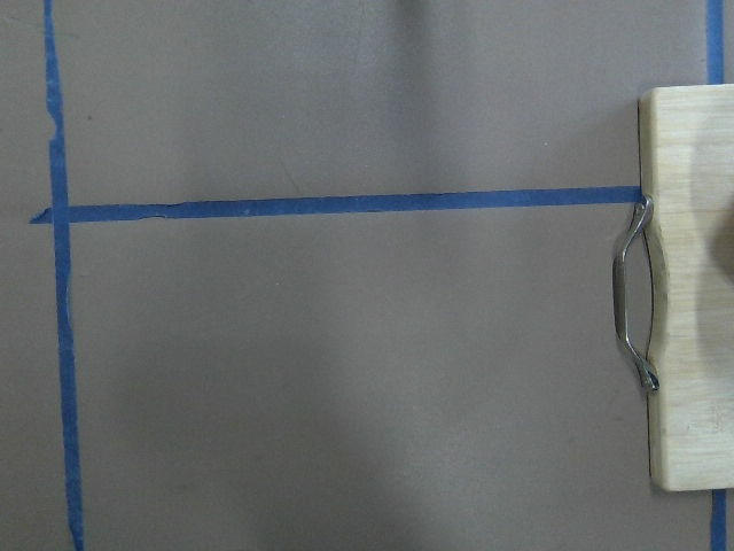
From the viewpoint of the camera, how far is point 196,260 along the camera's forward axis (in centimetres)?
32.5

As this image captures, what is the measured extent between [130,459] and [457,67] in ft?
1.03

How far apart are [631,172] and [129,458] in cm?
35.6

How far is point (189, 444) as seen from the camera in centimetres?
32.9

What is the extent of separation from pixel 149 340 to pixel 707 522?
1.203 ft

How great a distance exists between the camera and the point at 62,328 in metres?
0.33

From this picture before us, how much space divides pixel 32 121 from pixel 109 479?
22.5 cm

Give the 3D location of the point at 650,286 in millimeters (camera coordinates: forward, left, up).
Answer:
(325, -173, -8)

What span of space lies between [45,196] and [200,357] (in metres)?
0.14

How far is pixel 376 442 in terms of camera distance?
330mm

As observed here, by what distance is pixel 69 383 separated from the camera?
32.8 cm

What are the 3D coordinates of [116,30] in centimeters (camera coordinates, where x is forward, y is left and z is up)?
(32.0, 15.2, 14.7)

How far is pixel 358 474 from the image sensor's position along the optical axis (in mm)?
330

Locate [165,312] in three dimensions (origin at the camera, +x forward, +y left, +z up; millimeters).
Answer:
(326, 125, -24)

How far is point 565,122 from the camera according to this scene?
32.3 centimetres

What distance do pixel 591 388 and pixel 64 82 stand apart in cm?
37.3

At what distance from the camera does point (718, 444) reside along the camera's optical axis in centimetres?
31.5

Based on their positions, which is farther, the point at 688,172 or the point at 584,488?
the point at 584,488

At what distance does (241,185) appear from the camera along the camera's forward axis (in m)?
0.32
